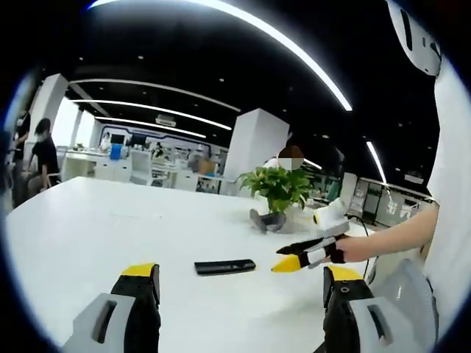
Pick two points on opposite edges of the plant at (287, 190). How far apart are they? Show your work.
Real span ~ 28.4 cm
Opposite edges: (250, 189), (308, 191)
Span in pixels = sqrt((308 - 250)**2 + (191 - 189)**2) = 58 px
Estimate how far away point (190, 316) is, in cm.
17.5
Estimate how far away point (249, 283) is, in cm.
29.9
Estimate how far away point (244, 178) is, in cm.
79.9
